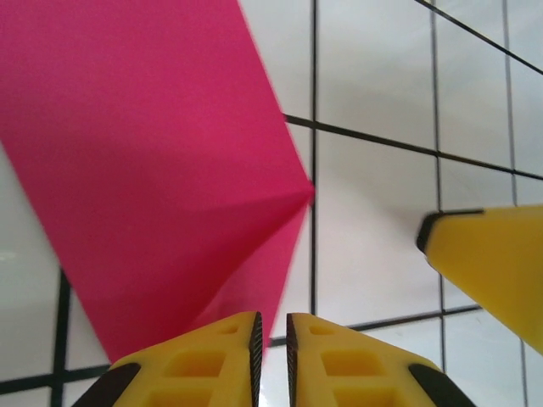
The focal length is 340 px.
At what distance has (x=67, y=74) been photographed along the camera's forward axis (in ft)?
0.365

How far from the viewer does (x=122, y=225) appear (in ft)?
0.383

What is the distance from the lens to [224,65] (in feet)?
0.463

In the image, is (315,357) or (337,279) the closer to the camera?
(315,357)

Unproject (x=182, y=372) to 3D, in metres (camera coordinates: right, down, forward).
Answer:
(-0.018, 0.035, 0.070)

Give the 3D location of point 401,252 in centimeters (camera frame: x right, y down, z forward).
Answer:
(7.5, 2.7, 19.0)

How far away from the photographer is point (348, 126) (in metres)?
0.175

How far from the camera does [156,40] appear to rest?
12.7 cm

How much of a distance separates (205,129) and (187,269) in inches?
2.19

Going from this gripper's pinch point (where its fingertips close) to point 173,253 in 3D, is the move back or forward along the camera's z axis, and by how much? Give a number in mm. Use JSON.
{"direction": "forward", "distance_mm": 31}

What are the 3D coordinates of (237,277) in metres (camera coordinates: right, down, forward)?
(-0.013, 0.029, 0.137)

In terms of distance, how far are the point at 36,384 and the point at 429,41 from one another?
267 millimetres

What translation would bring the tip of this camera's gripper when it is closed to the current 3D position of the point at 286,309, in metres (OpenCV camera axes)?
(0.006, 0.012, 0.054)

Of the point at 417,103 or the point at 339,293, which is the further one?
the point at 417,103

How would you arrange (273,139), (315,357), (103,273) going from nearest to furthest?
(315,357)
(103,273)
(273,139)

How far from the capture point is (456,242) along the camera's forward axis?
0.313ft

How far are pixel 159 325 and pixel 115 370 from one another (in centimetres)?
6.1

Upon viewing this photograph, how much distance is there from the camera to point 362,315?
171 millimetres

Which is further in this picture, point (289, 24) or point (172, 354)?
point (289, 24)

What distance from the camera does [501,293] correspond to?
0.082 m

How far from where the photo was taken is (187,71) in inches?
5.22

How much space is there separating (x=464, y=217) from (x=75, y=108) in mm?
128

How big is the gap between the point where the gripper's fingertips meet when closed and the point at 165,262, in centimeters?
5.1

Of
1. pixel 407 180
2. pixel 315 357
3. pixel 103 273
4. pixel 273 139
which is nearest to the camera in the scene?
pixel 315 357

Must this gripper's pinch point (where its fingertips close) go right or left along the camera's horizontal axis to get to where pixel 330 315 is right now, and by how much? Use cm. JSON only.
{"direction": "right", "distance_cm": 2.8}

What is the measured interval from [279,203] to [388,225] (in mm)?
72

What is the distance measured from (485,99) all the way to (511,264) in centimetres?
22.0
